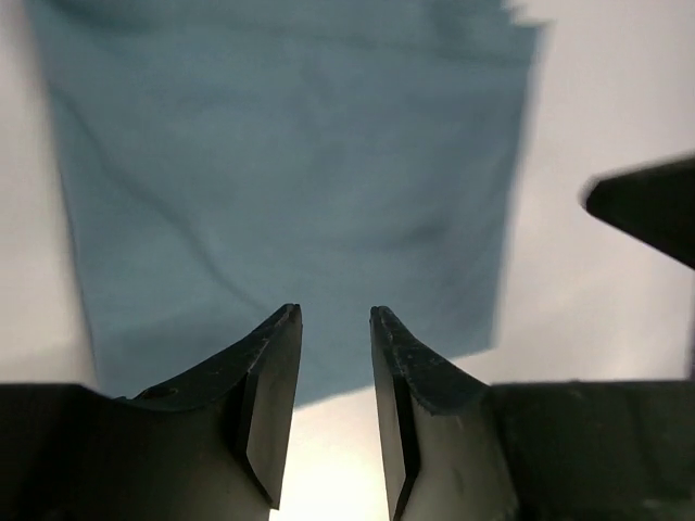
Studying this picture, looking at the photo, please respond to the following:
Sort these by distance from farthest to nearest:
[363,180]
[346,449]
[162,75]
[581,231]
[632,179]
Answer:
[581,231] > [346,449] > [363,180] > [162,75] > [632,179]

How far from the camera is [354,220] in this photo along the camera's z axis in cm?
24.6

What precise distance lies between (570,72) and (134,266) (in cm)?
32.6

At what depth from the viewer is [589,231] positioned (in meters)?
0.372

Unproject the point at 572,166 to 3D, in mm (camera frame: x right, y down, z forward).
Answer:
(180, -81, 341)

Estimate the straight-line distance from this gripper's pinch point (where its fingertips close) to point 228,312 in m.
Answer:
0.090

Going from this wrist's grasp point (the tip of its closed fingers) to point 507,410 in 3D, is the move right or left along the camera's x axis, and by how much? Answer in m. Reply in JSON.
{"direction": "right", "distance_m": 0.018}

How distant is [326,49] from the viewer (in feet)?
0.708

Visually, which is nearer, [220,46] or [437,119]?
[220,46]

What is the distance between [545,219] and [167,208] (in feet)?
0.915

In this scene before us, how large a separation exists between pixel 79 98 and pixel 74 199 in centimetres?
4.1

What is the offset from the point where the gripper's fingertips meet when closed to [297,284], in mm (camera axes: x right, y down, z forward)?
(-24, -6, 86)

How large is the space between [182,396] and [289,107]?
6.89 inches

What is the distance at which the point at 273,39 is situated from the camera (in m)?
0.202

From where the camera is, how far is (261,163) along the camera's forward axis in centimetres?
21.1

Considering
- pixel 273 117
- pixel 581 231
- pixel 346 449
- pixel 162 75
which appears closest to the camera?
pixel 162 75

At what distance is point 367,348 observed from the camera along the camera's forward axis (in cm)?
27.0

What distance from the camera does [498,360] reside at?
0.343 metres

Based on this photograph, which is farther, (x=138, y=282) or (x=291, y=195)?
(x=291, y=195)

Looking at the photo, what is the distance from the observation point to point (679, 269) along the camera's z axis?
478 millimetres

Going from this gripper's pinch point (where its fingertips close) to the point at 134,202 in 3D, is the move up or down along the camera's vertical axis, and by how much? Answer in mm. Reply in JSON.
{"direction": "up", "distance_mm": 44}

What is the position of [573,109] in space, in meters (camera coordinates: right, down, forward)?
(0.174, -0.123, 0.327)

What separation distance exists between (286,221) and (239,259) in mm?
31

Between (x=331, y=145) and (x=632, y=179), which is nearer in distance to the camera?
(x=632, y=179)

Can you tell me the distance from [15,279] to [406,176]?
200 millimetres

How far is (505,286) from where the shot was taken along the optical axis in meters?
0.328

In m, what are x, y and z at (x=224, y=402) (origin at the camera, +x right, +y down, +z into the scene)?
(-0.020, 0.021, 0.067)
